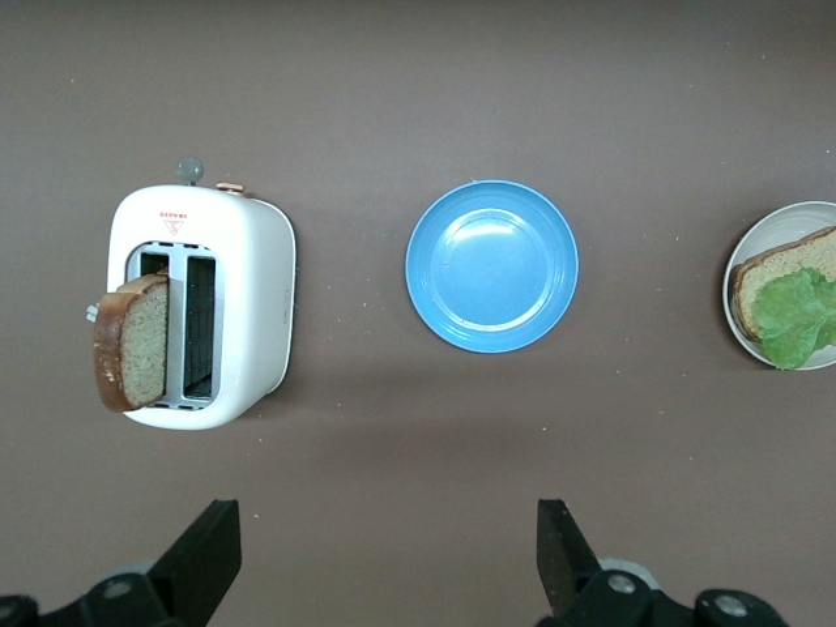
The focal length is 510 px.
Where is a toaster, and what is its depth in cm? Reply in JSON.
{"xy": [225, 242], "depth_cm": 44.1}
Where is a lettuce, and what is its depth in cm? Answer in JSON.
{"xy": [797, 303], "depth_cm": 56.8}
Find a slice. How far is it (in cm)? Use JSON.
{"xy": [132, 320], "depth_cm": 39.3}
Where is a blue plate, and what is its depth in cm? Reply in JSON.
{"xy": [491, 254], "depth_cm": 59.6}
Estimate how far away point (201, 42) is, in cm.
57.1
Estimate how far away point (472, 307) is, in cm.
60.4
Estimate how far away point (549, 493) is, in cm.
64.1
